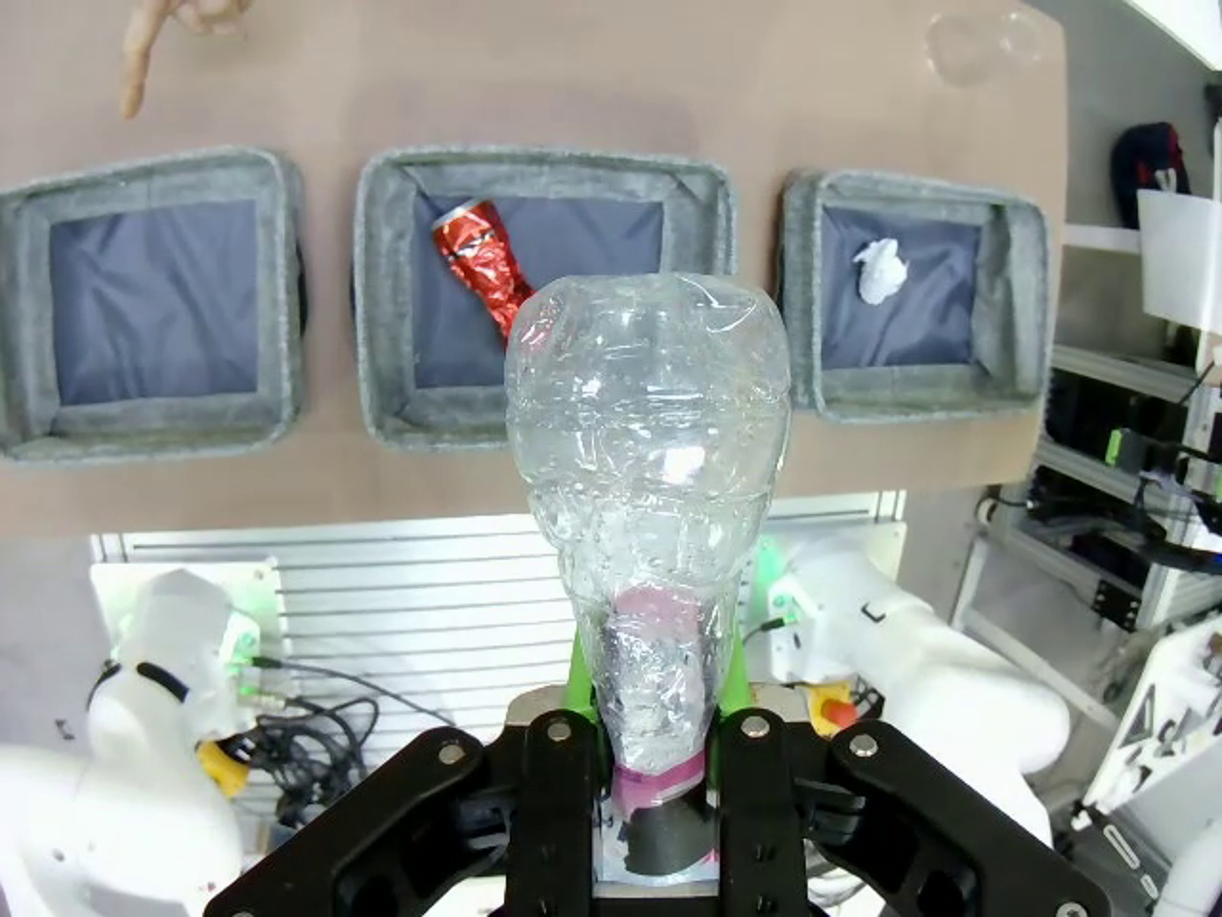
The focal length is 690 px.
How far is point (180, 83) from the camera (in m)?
0.42
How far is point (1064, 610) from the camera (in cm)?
214.9
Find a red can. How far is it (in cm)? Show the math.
Position in the image: (472, 239)
Opposite edges: (464, 284), (513, 253)
Size in the image = sqrt((513 - 464)^2 + (284 - 253)^2) = 58 px
True size: about 4.4 cm
Distance = focal length * true size / size in the image = 690 * 4.4 / 58 = 52.3 cm
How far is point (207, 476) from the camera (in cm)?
53.5
